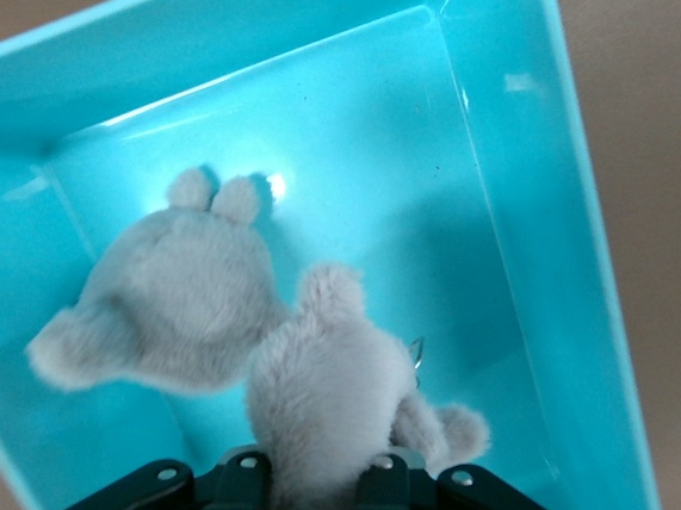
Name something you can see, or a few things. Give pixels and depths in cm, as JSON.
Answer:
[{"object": "blue walls", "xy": [533, 218], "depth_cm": 20.7}]

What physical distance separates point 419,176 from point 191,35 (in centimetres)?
13.0

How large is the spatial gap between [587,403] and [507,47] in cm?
16.5

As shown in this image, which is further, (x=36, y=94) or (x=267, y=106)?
(x=267, y=106)

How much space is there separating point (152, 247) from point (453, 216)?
0.509ft

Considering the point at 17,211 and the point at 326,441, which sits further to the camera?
the point at 17,211

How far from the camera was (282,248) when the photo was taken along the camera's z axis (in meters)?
0.26

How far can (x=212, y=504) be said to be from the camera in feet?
0.31

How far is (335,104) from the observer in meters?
0.24

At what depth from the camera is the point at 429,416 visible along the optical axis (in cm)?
14.5

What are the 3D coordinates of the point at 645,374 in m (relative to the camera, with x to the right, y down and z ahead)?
(0.190, 0.075, 0.276)

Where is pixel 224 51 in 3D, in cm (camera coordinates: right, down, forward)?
(-5.1, -9.0, 20.8)

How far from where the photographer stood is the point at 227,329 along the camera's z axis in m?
0.21

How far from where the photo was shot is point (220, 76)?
241mm

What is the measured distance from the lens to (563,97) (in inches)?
5.95

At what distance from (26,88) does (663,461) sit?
0.40m

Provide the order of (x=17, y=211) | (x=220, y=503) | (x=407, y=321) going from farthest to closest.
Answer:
1. (x=407, y=321)
2. (x=17, y=211)
3. (x=220, y=503)

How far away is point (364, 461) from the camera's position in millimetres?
109
